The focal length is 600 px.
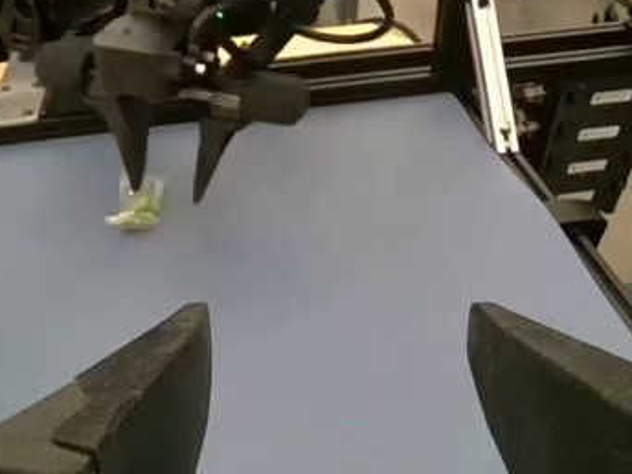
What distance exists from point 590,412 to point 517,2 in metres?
3.190

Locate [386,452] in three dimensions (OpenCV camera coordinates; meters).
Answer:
(0.036, 0.112, 0.311)

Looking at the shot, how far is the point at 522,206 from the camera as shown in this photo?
45.9 cm

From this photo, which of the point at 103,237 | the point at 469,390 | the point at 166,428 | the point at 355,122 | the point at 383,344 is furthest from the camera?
the point at 355,122

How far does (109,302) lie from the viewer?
39.0 cm

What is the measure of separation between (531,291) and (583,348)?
0.325 metres

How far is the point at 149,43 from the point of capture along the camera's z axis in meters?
0.333

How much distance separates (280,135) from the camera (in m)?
0.540

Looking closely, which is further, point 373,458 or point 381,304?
point 381,304

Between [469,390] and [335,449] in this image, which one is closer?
[335,449]

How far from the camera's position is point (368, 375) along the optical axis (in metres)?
0.347

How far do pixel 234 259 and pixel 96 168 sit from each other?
17.4 cm

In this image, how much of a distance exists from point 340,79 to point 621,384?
53.8 cm

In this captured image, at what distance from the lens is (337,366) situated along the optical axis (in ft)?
1.155

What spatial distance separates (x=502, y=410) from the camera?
9.4cm

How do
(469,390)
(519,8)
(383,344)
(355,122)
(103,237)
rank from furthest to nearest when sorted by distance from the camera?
(519,8), (355,122), (103,237), (383,344), (469,390)

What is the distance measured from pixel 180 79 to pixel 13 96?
30.4 cm

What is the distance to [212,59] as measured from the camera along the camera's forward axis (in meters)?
0.366

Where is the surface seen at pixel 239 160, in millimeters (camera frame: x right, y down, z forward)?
(-66, -65, 511)

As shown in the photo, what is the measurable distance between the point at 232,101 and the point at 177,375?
317 millimetres

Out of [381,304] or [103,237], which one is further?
[103,237]

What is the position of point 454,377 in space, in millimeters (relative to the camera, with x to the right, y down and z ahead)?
(79, 81, 346)

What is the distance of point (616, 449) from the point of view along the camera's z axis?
0.222 feet
